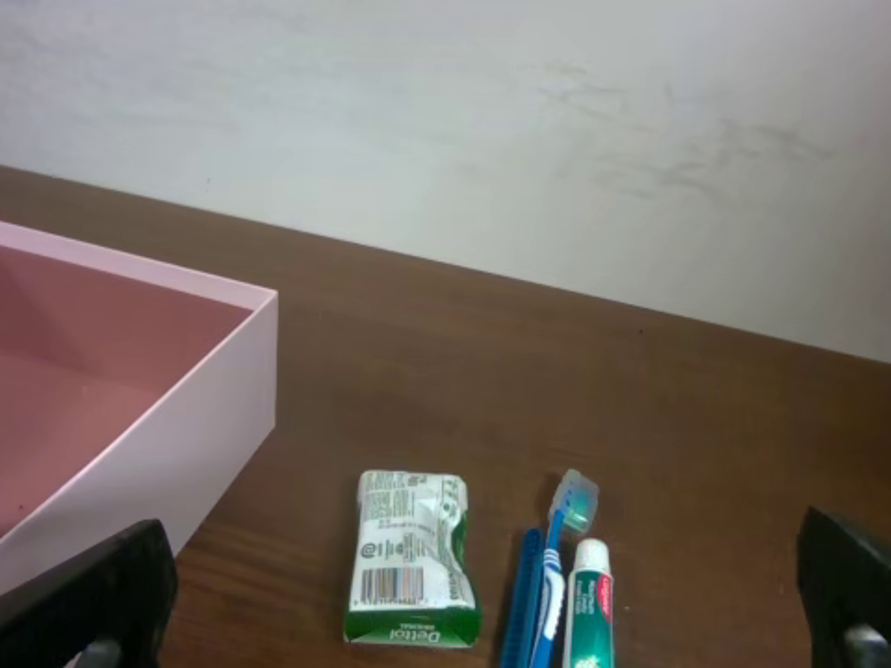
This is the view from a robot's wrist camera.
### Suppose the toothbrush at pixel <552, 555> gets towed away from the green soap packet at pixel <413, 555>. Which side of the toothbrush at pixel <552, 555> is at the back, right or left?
Left.

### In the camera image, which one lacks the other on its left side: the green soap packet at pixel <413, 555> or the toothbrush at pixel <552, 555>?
The green soap packet.

